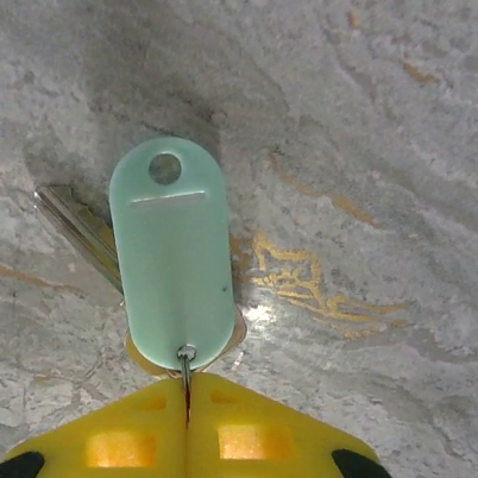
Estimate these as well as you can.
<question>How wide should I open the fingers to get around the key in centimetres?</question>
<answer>2.2 centimetres</answer>
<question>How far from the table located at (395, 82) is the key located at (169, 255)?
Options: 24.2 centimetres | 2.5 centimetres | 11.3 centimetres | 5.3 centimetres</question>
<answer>5.3 centimetres</answer>
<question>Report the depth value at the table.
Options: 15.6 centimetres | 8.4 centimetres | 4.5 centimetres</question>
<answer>8.4 centimetres</answer>
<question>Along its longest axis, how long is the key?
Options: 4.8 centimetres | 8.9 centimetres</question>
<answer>4.8 centimetres</answer>
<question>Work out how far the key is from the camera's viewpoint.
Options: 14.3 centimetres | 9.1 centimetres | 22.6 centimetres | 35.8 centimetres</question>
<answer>9.1 centimetres</answer>
